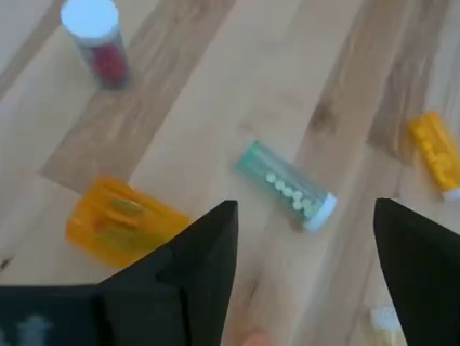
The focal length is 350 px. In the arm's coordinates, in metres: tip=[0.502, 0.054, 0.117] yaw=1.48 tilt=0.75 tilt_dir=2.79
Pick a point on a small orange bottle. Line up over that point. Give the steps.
Small orange bottle: pixel (122, 222)
Where the gripper would land: (237, 248)
Offset right in the image ~ -0.066 m
Offset up in the image ~ 0.010 m
Image right, in the arm's axes = (cos(yaw), sin(yaw)) = (cos(1.48), sin(1.48)) = (0.091, 0.996)
Image up, in the arm's axes = (-sin(yaw), cos(yaw)) = (-0.996, 0.091)
Move = offset right * image right + offset up * image up = -0.066 * (0.091, 0.996) + 0.010 * (-0.996, 0.091) = (-0.016, -0.065) m
Target = tip + move = (0.502, 0.054) + (-0.016, -0.065) = (0.486, -0.011) m
Distance to move = sqrt((-0.016)**2 + (-0.065)**2) = 0.067 m
Lined up before moving (within 0.02 m)? 0.067 >= 0.02, so no
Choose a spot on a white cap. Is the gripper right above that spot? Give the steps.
White cap: pixel (89, 9)
Where the gripper would land: (237, 248)
Offset right in the image ~ -0.088 m
Offset up in the image ~ 0.105 m
Image right, in the arm's axes = (cos(yaw), sin(yaw)) = (cos(1.48), sin(1.48)) = (0.091, 0.996)
Image up, in the arm's axes = (-sin(yaw), cos(yaw)) = (-0.996, 0.091)
Move = offset right * image right + offset up * image up = -0.088 * (0.091, 0.996) + 0.105 * (-0.996, 0.091) = (-0.113, -0.078) m
Target = tip + move = (0.502, 0.054) + (-0.113, -0.078) = (0.389, -0.024) m
Distance to move = sqrt((-0.113)**2 + (-0.078)**2) = 0.137 m
Lined up (within 0.02 m)? 0.137 >= 0.02, so no
